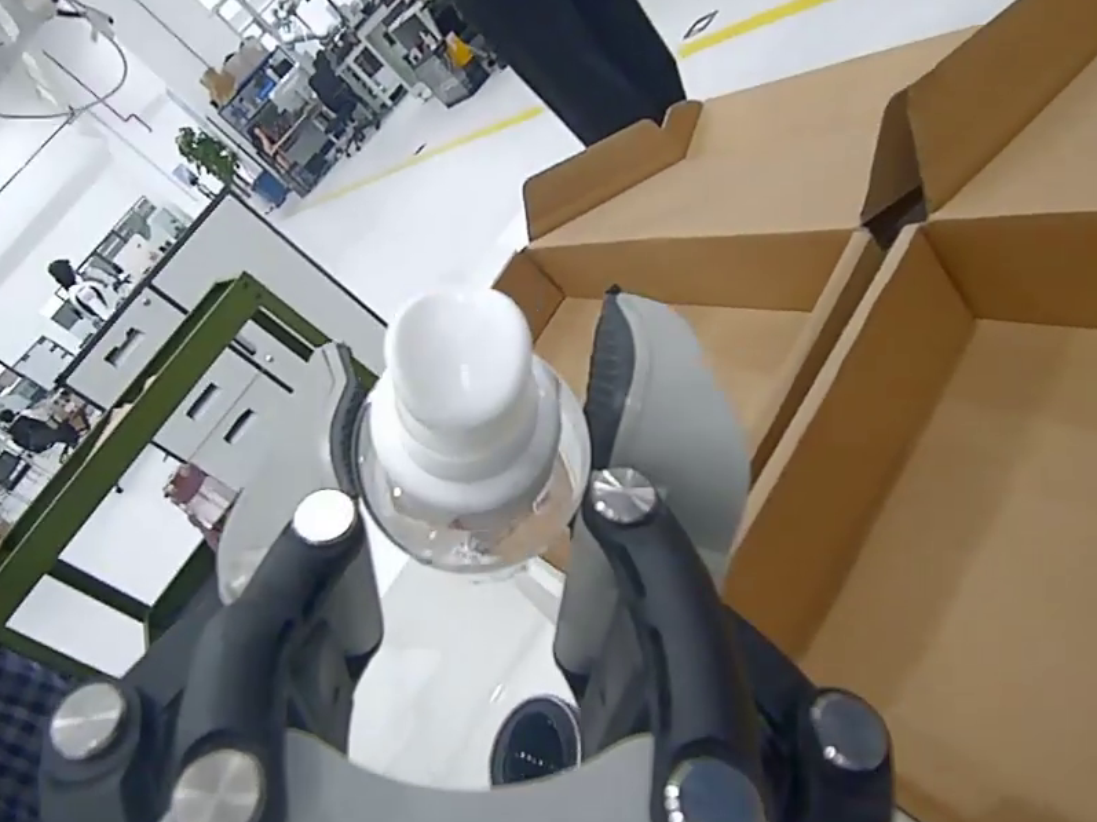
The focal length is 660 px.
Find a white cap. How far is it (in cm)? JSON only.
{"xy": [463, 424], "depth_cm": 8.5}
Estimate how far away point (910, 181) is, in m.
0.307
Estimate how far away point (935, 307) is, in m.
0.291
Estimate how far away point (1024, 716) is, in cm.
20.9
